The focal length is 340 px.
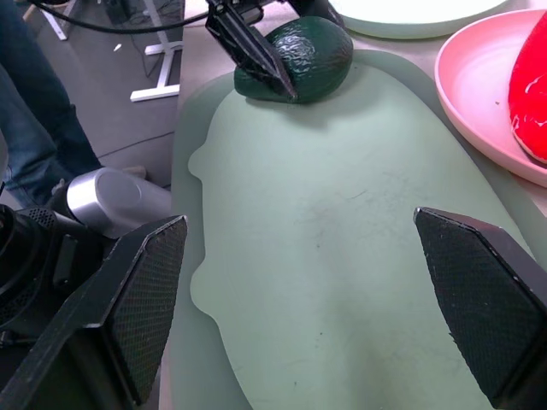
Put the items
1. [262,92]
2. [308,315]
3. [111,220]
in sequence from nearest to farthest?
[308,315] < [262,92] < [111,220]

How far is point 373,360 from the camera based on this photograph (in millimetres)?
150

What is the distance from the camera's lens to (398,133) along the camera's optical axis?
23.2cm

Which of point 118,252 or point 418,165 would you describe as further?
point 418,165

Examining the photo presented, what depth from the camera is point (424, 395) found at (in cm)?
13.9

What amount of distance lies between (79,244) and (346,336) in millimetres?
267

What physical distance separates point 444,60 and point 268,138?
0.476 feet

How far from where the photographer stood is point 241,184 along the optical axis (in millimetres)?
224

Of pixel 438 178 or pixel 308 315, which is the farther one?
pixel 438 178

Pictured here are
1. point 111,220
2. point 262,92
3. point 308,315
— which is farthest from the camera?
point 111,220

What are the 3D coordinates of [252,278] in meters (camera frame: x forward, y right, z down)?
(0.182, -0.009, 0.041)

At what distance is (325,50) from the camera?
232mm

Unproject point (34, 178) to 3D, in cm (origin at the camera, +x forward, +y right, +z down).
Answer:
(94.4, -66.4, -7.3)

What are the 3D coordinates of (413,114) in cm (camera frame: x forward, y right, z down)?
(24.1, 10.4, -6.5)

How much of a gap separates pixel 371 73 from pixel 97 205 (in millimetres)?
306

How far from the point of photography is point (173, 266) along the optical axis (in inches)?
3.46

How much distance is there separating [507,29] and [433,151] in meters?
0.146

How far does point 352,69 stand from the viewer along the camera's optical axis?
28.2 centimetres

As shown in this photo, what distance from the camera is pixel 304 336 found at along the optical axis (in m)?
0.160

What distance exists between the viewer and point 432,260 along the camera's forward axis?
93 millimetres

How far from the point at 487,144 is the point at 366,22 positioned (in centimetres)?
16.8

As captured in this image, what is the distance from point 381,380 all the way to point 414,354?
0.019 metres

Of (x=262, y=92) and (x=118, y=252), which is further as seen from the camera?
(x=262, y=92)
